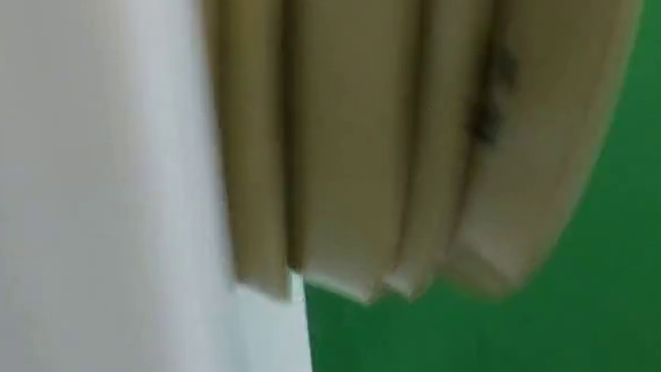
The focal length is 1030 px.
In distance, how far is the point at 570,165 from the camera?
170 mm

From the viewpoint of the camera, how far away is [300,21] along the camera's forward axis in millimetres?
161

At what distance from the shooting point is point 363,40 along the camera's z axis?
0.524 feet

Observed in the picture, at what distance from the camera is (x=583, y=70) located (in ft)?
0.524
